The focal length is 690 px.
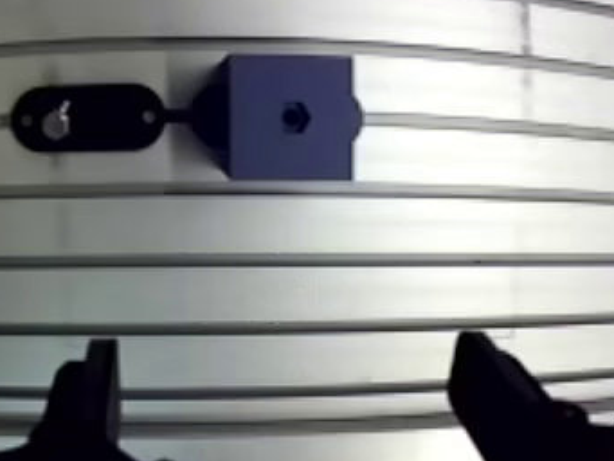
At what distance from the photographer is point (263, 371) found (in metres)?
0.499

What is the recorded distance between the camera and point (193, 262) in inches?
18.89

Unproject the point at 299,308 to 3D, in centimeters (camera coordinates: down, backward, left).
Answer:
(5.6, -49.6, 0.5)

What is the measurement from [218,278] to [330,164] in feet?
0.413

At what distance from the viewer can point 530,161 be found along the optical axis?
0.511 metres

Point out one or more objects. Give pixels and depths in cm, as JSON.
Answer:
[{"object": "slotted table", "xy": [307, 290], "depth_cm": 49.5}, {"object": "blue block", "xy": [285, 146], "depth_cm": 40.5}, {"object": "black oval holder", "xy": [110, 117], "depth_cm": 43.7}]

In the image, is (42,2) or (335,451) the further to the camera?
(335,451)

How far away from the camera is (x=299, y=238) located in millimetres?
488

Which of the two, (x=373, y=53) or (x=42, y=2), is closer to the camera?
(x=42, y=2)

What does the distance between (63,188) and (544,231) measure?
0.362 metres

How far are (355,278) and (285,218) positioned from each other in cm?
6.8

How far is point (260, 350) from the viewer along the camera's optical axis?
496 mm

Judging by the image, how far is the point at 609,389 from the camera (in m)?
0.563

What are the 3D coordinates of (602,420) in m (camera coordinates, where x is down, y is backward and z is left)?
(0.161, -0.561, -0.270)

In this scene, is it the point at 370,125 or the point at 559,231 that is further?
the point at 559,231

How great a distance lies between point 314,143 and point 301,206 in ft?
0.278

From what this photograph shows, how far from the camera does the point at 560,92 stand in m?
0.507

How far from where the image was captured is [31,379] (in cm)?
46.7
